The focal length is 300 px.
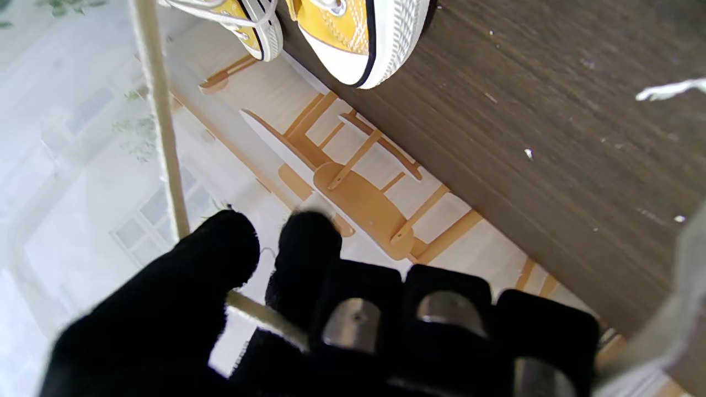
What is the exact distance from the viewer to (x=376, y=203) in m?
0.39

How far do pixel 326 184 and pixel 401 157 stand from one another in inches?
4.09

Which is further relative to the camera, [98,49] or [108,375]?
[98,49]

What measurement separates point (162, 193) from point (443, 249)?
0.40 m

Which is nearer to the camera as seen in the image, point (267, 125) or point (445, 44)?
point (445, 44)

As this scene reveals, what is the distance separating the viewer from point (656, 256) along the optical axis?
17.0 cm

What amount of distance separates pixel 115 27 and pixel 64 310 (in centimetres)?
46.5

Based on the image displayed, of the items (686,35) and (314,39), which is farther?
(314,39)

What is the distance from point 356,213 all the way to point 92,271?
0.39 meters

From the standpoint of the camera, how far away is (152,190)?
0.44 meters

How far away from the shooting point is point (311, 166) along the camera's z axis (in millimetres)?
409

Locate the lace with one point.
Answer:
(160, 110)

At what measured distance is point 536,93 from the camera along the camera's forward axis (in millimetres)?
137

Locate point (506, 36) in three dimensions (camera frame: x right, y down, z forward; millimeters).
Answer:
(68, -74, 125)

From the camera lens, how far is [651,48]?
0.09 m

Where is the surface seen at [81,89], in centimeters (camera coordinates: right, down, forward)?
(-42.8, -20.6, 48.9)

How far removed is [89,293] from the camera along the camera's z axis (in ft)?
1.40

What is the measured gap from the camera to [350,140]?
1.336 ft
